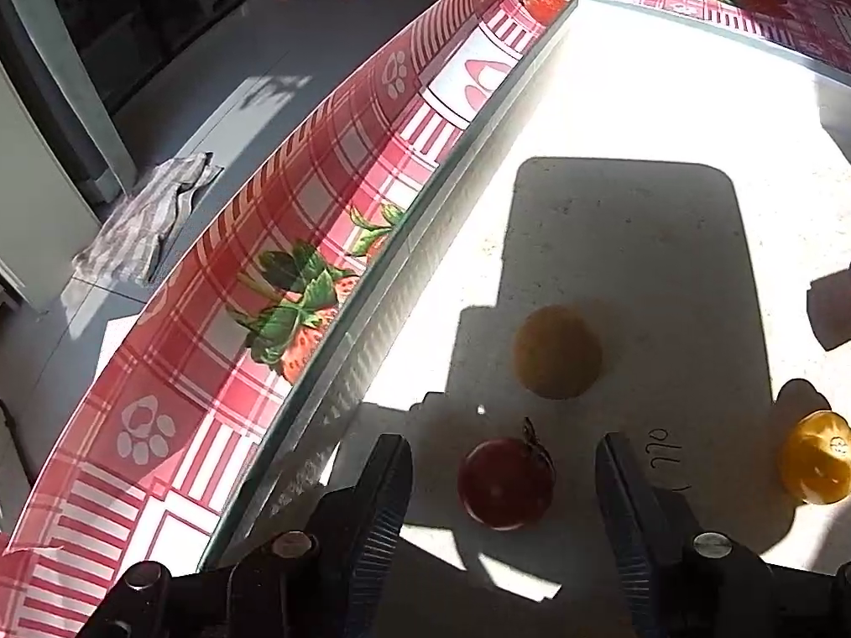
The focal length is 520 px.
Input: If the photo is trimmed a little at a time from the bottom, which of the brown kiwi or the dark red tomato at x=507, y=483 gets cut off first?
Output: The dark red tomato
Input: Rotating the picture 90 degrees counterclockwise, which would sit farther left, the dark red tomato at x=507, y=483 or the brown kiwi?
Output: The brown kiwi
